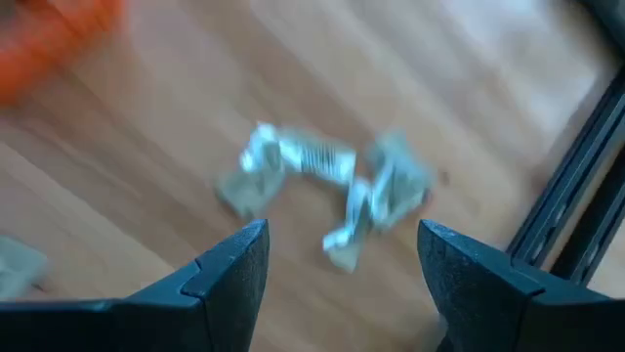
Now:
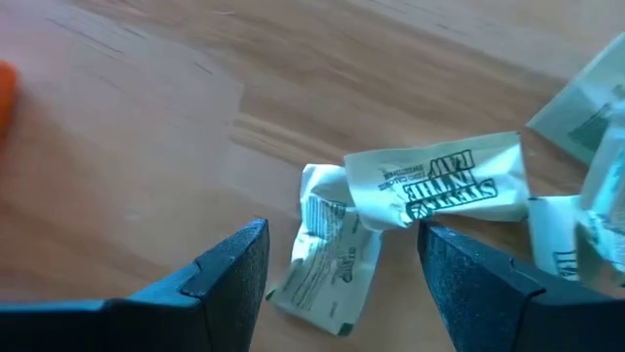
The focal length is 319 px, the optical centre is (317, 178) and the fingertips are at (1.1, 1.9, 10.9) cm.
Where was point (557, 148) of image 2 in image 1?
[367, 161]
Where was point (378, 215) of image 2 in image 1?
[289, 162]
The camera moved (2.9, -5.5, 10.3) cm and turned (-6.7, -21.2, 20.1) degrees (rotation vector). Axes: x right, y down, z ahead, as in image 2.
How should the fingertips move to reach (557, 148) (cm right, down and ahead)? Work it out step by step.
In image 1: (367, 161)
Lens distortion: too large to triangulate
Estimated depth ≈ 10.8 cm
Right of the camera = (x − centre x) × depth / focal length = (557 − 317) × 10.8 / 319 = 8.1 cm
Down from the camera = (y − centre y) × depth / focal length = (148 − 178) × 10.8 / 319 = -1.0 cm
From the fingertips = (right, down, depth) − fingertips = (8.1, -1.0, 10.8) − (1.1, 1.9, 10.9) = (7.0, -2.9, -0.1) cm
Between the fingers? no
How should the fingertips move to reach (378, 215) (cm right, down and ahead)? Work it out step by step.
In image 1: (289, 162)
Lens distortion: small
With the camera's turn undone = (289, 162) rotated by (6.7, 21.2, -20.1) degrees = (397, 113)
Disparity in y = 113 − 215 = -102 px
Pixels from centre = 113 − 178 = -65 px
Depth = (focal length × move down − pixels from centre × move ahead) / disparity = (319 × (-5.5) − (-65) × 10.3) / (-102) = (-1754.5 − (-669.5)) / (-102) = -1085 / (-102) = 10.6 cm
Right of the camera = (x − centre x) × depth / focal length = (378 − 317) × 10.6 / 319 = 2.0 cm
Down from the camera = (y − centre y) × depth / focal length = (215 − 178) × 10.6 / 319 = 1.2 cm
From the fingertips = (right, down, depth) − fingertips = (2.0, 1.2, 10.6) − (1.1, 1.9, 10.9) = (0.9, -0.7, -0.3) cm
Between the fingers? yes
